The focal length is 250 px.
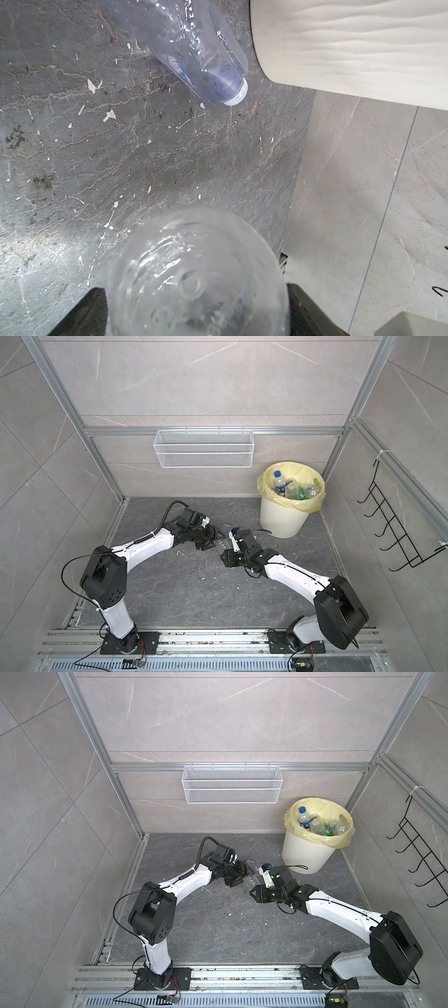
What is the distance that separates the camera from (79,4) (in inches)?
5.78

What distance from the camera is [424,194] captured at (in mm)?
552

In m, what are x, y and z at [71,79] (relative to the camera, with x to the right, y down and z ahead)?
(-0.102, -0.055, 0.155)

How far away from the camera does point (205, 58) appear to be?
0.598 feet

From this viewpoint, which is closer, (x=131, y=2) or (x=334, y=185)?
(x=131, y=2)

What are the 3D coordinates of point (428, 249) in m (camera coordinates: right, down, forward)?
(0.401, 0.149, 0.560)

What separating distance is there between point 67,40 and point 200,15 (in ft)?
0.287

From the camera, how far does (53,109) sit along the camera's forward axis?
0.150 m

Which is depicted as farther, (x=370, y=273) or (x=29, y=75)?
(x=370, y=273)

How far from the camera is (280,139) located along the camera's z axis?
475 mm

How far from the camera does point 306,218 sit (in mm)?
691

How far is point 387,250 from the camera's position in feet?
1.966

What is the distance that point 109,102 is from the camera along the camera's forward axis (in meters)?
0.181

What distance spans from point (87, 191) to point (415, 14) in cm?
29.3

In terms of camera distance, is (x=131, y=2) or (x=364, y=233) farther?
(x=364, y=233)

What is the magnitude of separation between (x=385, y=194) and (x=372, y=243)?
10.9 cm

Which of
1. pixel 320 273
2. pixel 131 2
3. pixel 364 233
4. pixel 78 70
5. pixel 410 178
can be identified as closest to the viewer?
pixel 131 2

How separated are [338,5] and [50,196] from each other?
0.953 ft

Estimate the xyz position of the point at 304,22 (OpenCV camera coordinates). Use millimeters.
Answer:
(82, -143, 270)

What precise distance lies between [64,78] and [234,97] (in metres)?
0.144

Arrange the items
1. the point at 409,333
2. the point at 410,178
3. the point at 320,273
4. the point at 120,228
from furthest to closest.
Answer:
the point at 320,273, the point at 410,178, the point at 120,228, the point at 409,333

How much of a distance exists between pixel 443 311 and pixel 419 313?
0.127ft

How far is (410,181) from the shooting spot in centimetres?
56.2
